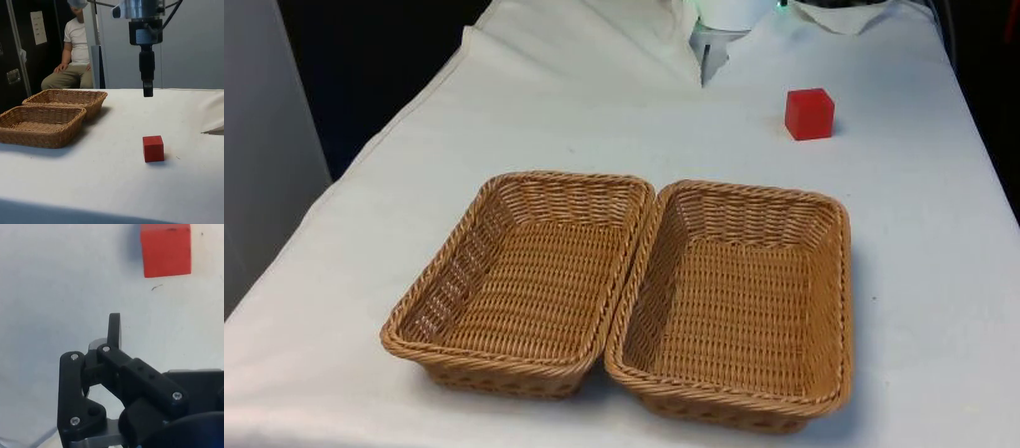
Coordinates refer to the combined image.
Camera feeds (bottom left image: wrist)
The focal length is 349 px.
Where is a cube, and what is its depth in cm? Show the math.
Location: (166, 250)
Edge pixels: (142, 251), (191, 249)
Size in the image = sqrt((191 - 142)**2 + (251 - 249)**2) = 49 px
True size ~ 4.8 cm
Distance from the camera = focal length * true size / size in the image = 349 * 4.8 / 49 = 34.2 cm
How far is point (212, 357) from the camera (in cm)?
49.6
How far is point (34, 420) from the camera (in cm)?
60.1
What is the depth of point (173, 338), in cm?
47.8
